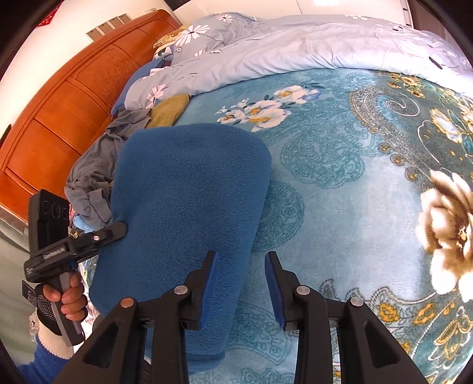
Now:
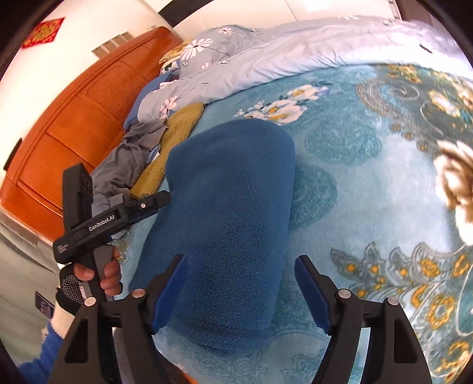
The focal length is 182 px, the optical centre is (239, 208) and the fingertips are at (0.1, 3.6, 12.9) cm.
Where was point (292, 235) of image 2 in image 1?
[250, 258]
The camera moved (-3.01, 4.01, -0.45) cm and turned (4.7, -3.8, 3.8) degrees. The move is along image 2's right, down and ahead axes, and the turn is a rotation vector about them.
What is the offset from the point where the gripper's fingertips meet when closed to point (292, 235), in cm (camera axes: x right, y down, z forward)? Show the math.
In image 1: (250, 258)
Lens distortion: small
With the camera's turn undone = (250, 258) rotated by (-4.7, 3.8, -3.8) degrees = (267, 274)
Parallax in y = 274 - 235 = 39 px
Pixels from centre = 274 - 208 = 66 px
Depth = (focal length · move down - pixels from centre · move ahead) / parallax = (182 · 4.01 - 66 · (-0.45)) / 39 = (729.82 - (-29.7)) / 39 = 759.52 / 39 = 19.5 cm
Right of the camera ≈ 5.9 cm
Down from the camera ≈ 3.0 cm
Offset = (right, down, depth) - fingertips = (5.9, 3.0, 19.5) - (0.1, 3.6, 12.9) = (5.8, -0.6, 6.6) cm
Would closing now pinch that exact spot? no
